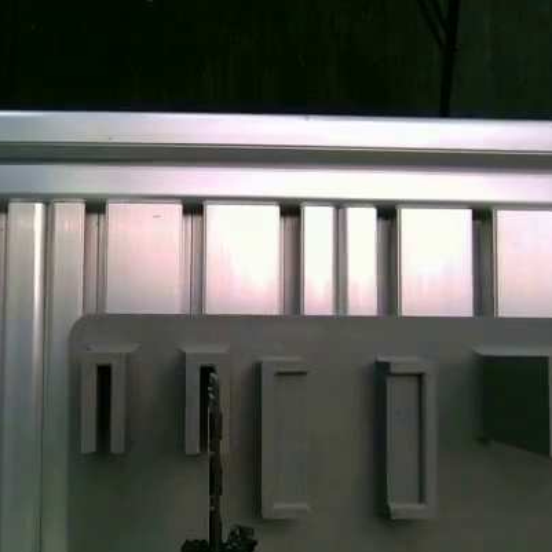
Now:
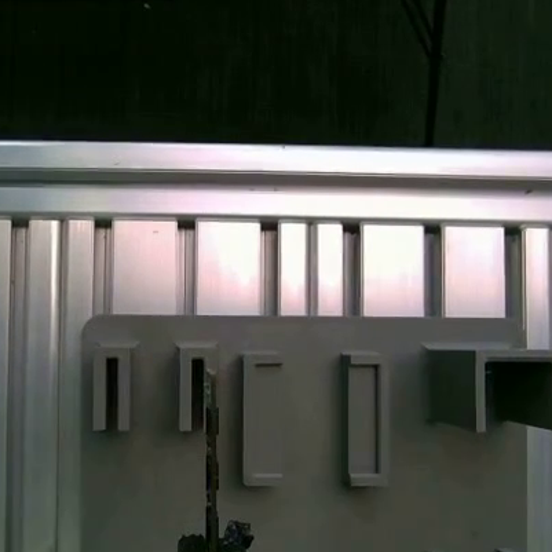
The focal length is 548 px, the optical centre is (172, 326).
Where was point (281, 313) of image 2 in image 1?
[304, 311]
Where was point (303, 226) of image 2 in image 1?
[330, 210]
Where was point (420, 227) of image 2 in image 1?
[467, 212]
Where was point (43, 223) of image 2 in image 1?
[25, 207]
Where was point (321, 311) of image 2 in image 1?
[352, 310]
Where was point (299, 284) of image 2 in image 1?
[325, 278]
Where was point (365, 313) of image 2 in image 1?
[403, 312]
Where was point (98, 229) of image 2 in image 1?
[89, 213]
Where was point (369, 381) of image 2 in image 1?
[412, 393]
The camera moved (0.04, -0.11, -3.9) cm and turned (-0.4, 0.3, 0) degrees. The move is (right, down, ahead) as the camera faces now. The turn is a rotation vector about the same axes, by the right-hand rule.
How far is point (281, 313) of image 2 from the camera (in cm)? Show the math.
In image 1: (304, 311)
Lens distortion: small
With the camera's turn undone = (304, 311) rotated by (0.4, -0.3, 0) degrees = (301, 307)
Disparity in x = 301 − 281 = 20 px
Pixels from centre = 301 − 172 = 129 px
Depth = (focal length × move right − pixels from centre × move ahead) / disparity = (548 × 0.04 − 129 × (-3.9)) / 20 = (21.92 − (-503.1)) / 20 = 525.02 / 20 = 26.3 cm
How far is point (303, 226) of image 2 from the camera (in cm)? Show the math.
In image 1: (330, 210)
Lens distortion: small
With the camera's turn undone = (330, 210) rotated by (0.4, -0.3, 0) degrees = (327, 206)
Disparity in x = 327 − 303 = 24 px
Pixels from centre = 327 − 172 = 155 px
Depth = (focal length × move right − pixels from centre × move ahead) / disparity = (548 × 0.04 − 155 × (-3.9)) / 24 = (21.92 − (-604.5)) / 24 = 626.42 / 24 = 26.1 cm
